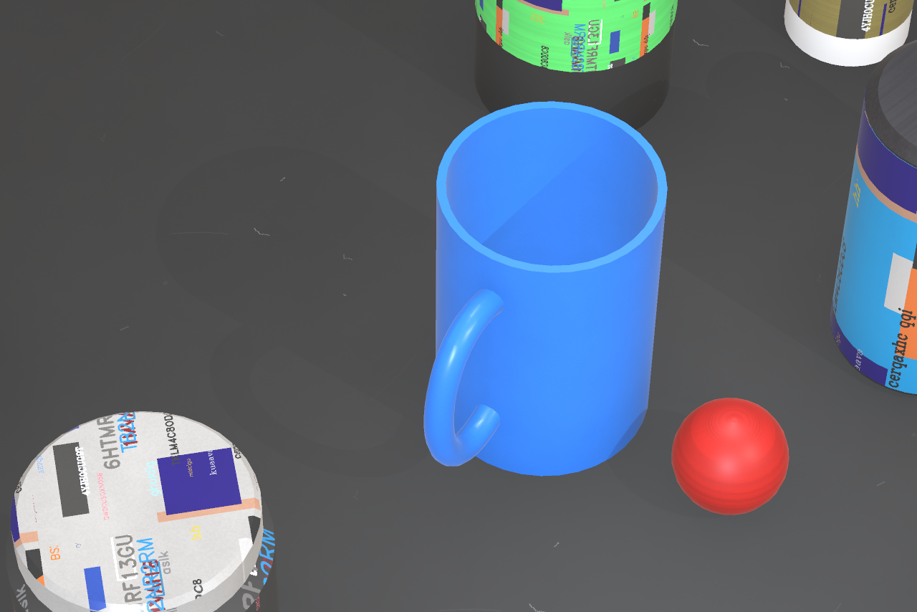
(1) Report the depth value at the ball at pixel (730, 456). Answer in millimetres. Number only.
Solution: 1045
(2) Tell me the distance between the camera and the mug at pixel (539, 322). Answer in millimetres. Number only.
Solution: 1020
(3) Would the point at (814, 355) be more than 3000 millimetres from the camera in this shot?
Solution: No
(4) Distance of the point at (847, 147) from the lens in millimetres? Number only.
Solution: 1184
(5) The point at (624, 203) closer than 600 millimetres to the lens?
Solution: No
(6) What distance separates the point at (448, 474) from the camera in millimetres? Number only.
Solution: 1084
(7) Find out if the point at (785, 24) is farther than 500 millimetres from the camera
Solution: Yes
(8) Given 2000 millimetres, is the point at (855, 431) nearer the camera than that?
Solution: Yes
